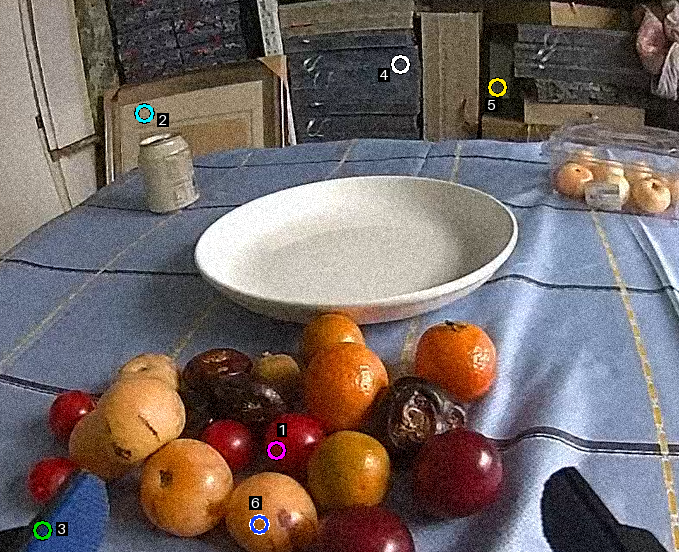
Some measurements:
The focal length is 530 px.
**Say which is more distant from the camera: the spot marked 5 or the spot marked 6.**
The spot marked 5.

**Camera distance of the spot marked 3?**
0.08m.

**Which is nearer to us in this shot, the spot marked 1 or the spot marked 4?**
The spot marked 1.

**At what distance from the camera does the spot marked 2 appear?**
1.55m.

